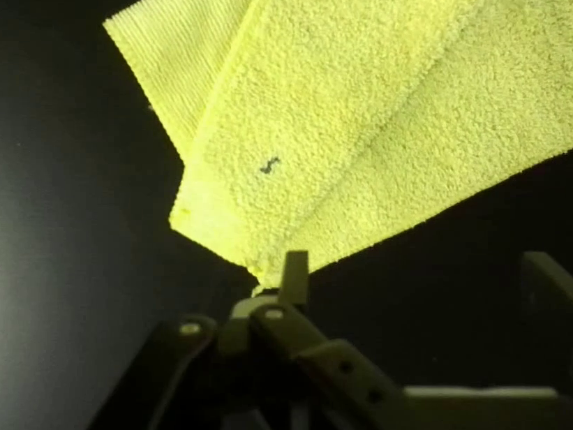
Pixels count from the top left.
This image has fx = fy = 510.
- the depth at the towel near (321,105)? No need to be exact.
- 22 cm
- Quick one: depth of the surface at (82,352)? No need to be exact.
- 25 cm
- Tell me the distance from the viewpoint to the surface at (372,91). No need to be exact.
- 22 cm
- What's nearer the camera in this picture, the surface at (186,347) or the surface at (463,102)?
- The surface at (186,347)
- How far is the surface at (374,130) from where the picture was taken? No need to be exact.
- 23 cm
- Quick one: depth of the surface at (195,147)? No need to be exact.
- 23 cm
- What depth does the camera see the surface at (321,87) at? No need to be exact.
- 22 cm
